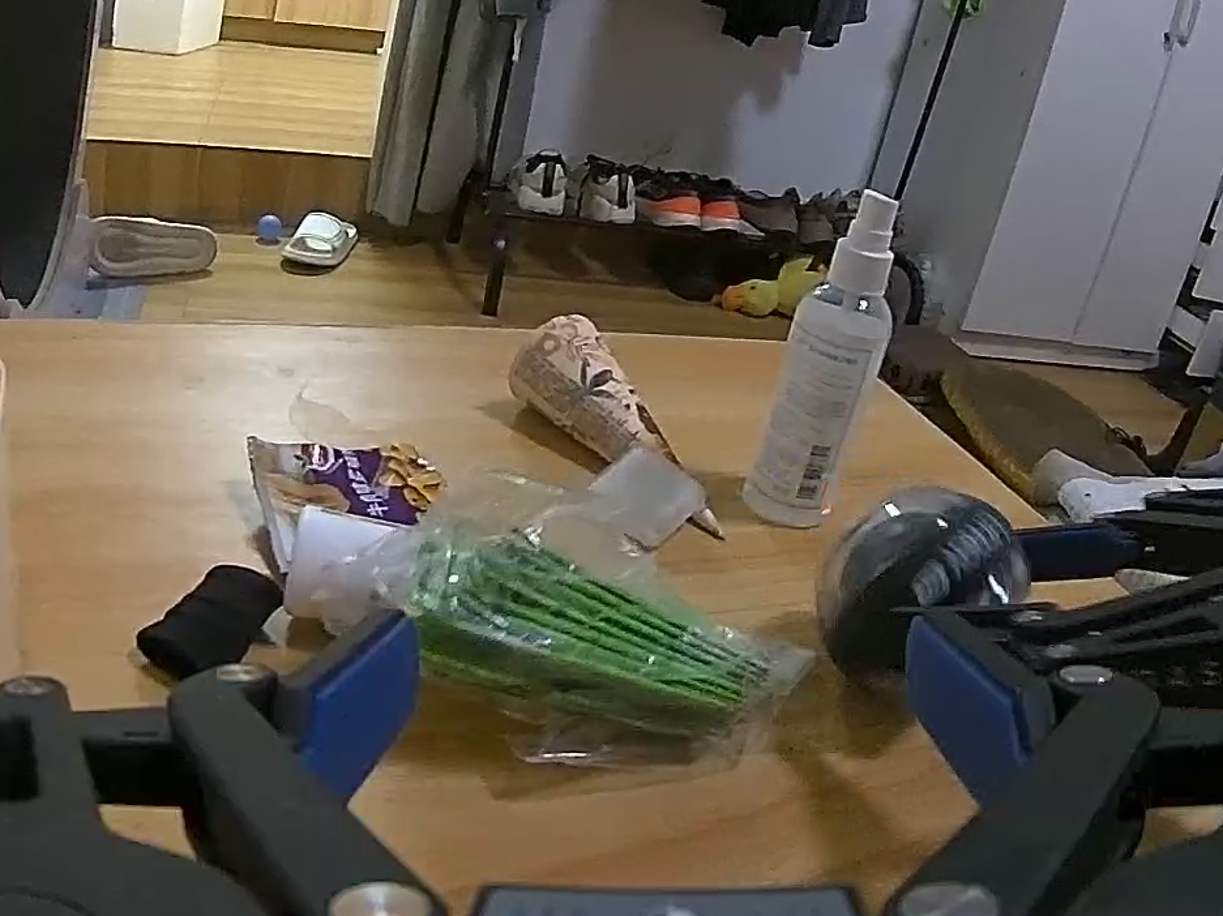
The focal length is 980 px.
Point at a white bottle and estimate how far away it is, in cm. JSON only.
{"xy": [839, 325], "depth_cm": 36.5}
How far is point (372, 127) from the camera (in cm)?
228.6
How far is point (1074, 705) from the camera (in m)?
0.099
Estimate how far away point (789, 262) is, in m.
2.187
